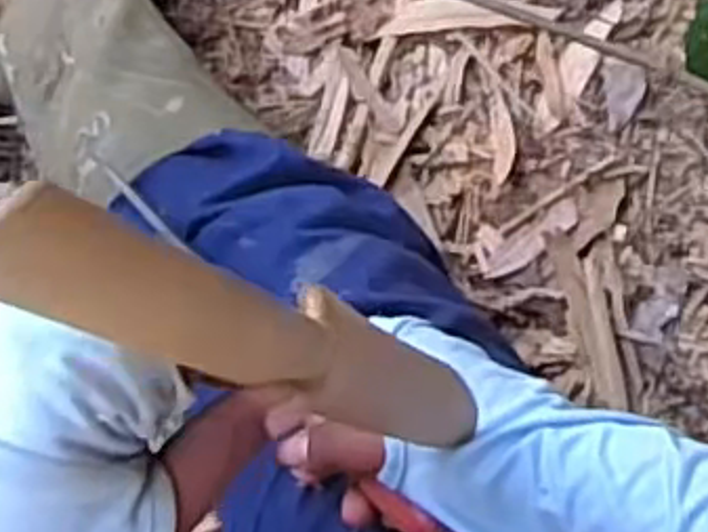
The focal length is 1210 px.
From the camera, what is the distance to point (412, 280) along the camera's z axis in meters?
0.675

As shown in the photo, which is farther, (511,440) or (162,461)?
(511,440)

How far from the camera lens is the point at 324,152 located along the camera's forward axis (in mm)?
886

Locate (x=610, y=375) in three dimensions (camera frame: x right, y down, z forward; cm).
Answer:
(15.7, 6.7, 73.8)

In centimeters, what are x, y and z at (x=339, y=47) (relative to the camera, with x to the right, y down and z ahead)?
(-1.1, -16.4, 91.3)

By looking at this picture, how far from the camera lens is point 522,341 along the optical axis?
30.74 inches

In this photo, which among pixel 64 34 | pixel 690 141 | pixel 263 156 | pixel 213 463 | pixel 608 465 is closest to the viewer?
pixel 213 463

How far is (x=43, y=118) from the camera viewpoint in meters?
0.924

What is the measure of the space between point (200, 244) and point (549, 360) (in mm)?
233

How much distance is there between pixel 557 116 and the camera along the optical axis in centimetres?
85.3

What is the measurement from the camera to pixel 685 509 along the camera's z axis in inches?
18.05

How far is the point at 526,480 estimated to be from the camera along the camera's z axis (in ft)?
1.619

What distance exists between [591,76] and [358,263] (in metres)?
0.296

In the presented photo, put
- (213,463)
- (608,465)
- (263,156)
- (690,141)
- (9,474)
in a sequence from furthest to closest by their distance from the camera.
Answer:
(690,141)
(263,156)
(608,465)
(213,463)
(9,474)

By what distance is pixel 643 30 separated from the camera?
0.867m

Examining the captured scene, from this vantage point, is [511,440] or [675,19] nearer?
[511,440]

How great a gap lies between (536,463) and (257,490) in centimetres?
18.6

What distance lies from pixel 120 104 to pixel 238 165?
13.1 cm

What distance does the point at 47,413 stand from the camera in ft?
1.026

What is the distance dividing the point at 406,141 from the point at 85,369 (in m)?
0.577

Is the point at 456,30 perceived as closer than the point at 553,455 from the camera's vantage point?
No

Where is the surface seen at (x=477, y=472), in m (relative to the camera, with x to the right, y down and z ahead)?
(0.051, 0.085, 0.498)

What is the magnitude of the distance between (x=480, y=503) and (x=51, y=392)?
23.8 centimetres
